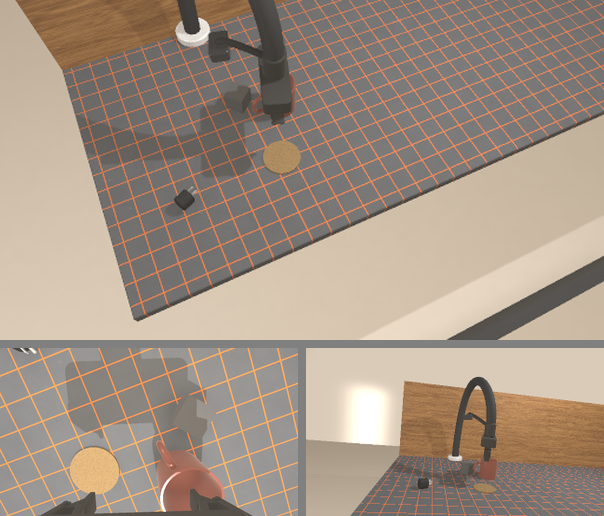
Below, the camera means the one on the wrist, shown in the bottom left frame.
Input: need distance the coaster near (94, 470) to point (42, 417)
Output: 5.0 in
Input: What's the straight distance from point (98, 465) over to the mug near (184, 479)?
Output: 6.1 in
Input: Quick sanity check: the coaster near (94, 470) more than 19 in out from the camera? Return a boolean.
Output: false
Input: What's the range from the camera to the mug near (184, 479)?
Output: 10.5 in
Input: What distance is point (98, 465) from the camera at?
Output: 10.3 in
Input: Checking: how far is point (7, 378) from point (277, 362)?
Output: 17.4 in
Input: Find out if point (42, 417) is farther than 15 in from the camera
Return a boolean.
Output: false
